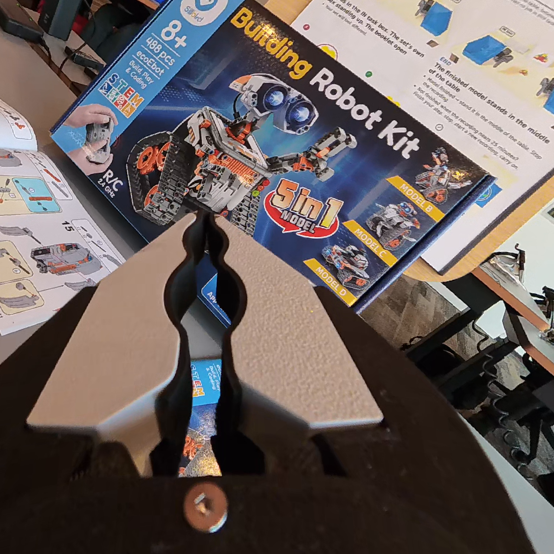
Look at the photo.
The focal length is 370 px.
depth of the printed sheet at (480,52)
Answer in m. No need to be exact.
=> 0.37 m
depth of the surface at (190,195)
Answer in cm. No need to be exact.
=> 31 cm
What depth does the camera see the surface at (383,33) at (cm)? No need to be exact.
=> 38 cm
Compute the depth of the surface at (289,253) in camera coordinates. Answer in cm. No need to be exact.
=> 30 cm
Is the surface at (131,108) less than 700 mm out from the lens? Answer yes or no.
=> yes
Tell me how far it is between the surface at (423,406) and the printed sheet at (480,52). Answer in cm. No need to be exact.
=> 41 cm
